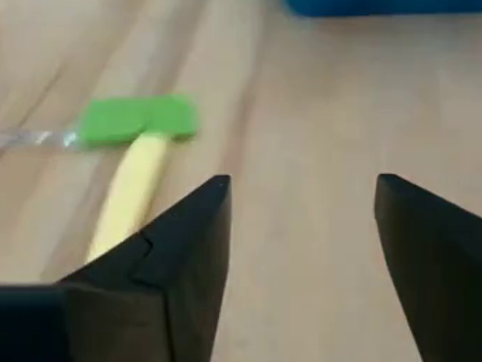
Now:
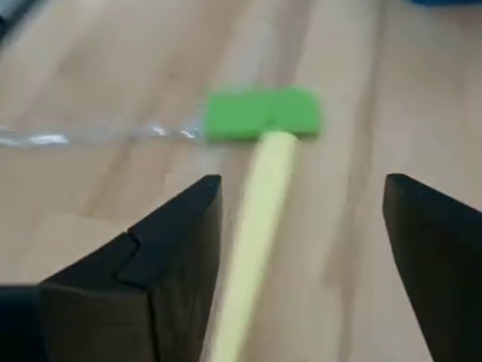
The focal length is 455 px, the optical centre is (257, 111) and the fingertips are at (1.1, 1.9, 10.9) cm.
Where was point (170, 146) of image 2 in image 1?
[42, 152]
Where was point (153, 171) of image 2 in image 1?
[24, 177]
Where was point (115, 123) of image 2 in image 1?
out of view
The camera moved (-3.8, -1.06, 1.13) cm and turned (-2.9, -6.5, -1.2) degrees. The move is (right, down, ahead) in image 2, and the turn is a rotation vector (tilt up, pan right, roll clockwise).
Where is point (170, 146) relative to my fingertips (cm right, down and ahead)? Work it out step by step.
In image 1: (42, 152)
Lens distortion: small
Without the rotation = (42, 152) rotated by (2.9, 6.5, 1.2) degrees = (102, 124)
Shift in x = 102 - 170 = -68 px
Pixels from centre = 102 - 257 = -155 px
Depth = (focal length · move right - pixels from centre · move ahead) / shift = (455 · (-3.8) - (-155) · 1.13) / (-68) = (-1729 - (-175.15)) / (-68) = -1553.85 / (-68) = 22.9 cm
Right of the camera = (x - centre x) · depth / focal length = (170 - 257) · 22.9 / 455 = -4.4 cm
Down from the camera = (y - centre y) · depth / focal length = (146 - 111) · 22.9 / 455 = 1.8 cm
From the fingertips = (right, down, depth) - fingertips = (-4.4, 1.8, 22.9) - (1.1, 1.9, 10.9) = (-5.5, -0.1, 12.0) cm
Between the fingers? no
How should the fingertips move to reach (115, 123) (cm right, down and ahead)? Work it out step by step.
In image 1: out of view, so can't triangulate
Estimated depth ≈ 23.9 cm
Right of the camera = (x - centre x) · depth / focal length = (115 - 257) · 23.9 / 455 = -7.5 cm
Down from the camera = (y - centre y) · depth / focal length = (123 - 111) · 23.9 / 455 = 0.6 cm
From the fingertips = (right, down, depth) - fingertips = (-7.5, 0.6, 23.9) - (1.1, 1.9, 10.9) = (-8.6, -1.3, 13.0) cm
Between the fingers? no
